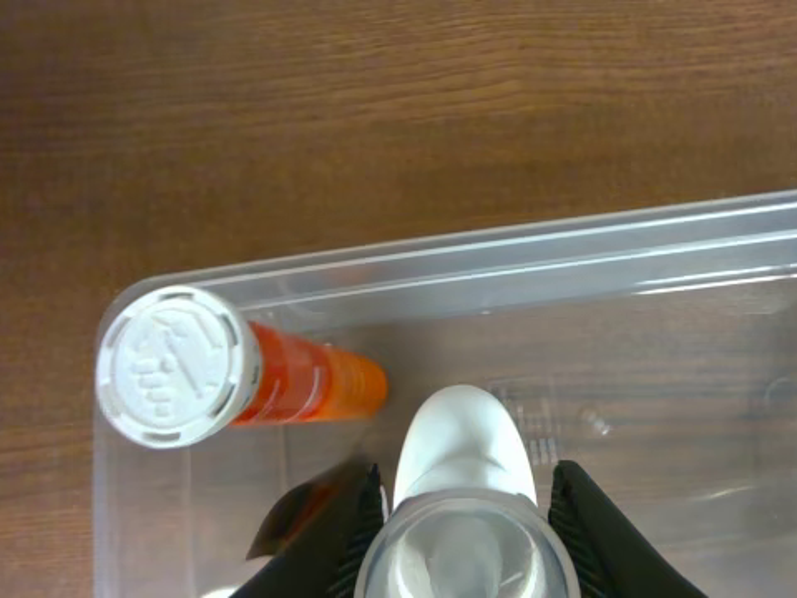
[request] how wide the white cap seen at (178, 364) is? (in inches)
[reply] 1.3
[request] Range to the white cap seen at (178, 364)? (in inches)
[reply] 4.4
